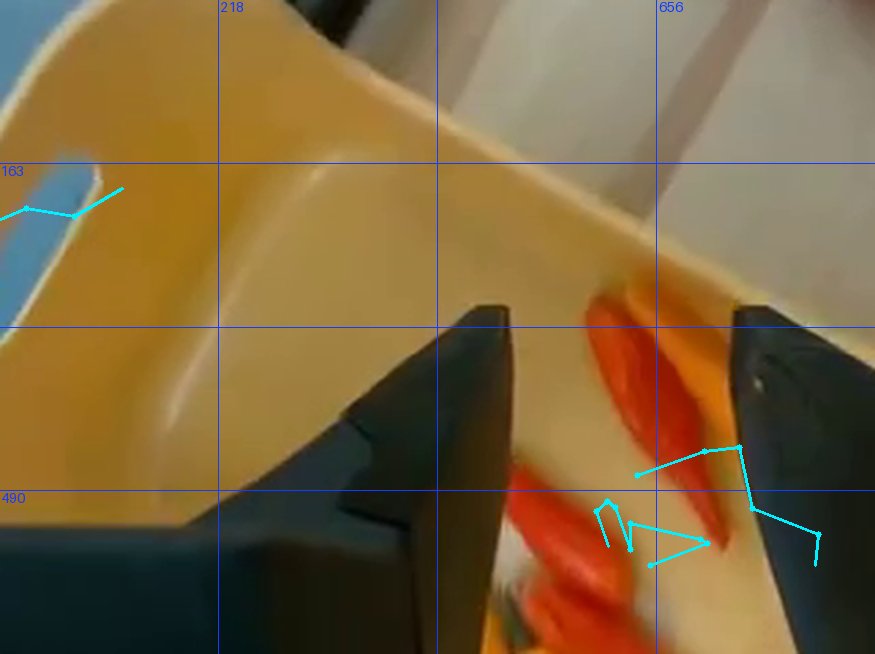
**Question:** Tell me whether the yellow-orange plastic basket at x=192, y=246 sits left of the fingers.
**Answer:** yes

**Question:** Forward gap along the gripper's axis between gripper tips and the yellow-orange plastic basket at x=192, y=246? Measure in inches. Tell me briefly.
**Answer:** Approximately 4 in.

